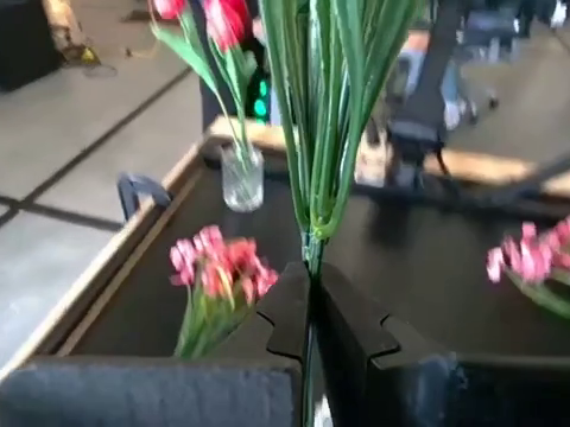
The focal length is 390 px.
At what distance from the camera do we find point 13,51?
297.5 centimetres

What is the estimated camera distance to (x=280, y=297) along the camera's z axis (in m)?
0.080

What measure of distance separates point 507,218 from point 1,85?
3.674 meters

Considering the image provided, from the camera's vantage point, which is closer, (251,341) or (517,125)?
(251,341)

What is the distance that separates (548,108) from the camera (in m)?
2.994

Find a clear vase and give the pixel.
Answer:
[241,176]

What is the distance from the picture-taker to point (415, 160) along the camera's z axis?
2.068 feet

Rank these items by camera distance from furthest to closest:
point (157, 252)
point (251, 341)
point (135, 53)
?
point (135, 53) → point (157, 252) → point (251, 341)

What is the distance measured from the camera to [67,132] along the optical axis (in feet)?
8.399

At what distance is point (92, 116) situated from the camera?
2.741 meters

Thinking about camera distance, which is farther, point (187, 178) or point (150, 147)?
point (150, 147)

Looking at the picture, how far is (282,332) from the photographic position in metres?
0.065

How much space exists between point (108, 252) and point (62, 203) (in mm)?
1717

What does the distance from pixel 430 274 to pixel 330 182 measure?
18.85 inches

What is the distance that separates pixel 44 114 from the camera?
2.742 meters

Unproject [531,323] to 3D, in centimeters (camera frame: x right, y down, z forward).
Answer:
(30.6, 13.6, 47.7)

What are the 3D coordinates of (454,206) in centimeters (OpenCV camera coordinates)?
(28.4, -1.1, 65.0)

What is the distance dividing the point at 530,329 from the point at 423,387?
0.525 meters
